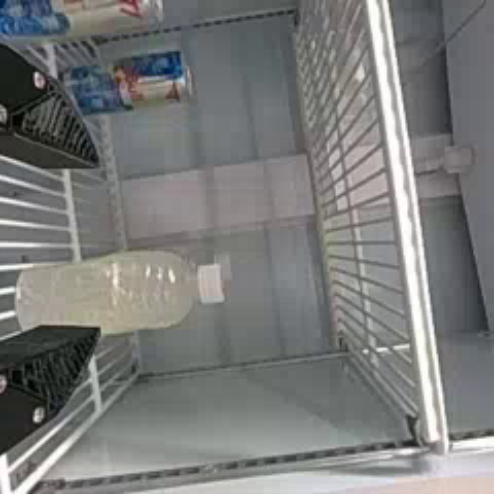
**Question:** What would you say the width of the bottle @ x=124, y=293 is?
**Answer:** 6 cm

**Question:** Report the longest visible dimension of the bottle @ x=124, y=293.
**Answer:** 15 cm

**Question:** What's the z-distance of the bottle @ x=124, y=293 from the camera?
**Answer:** 33 cm

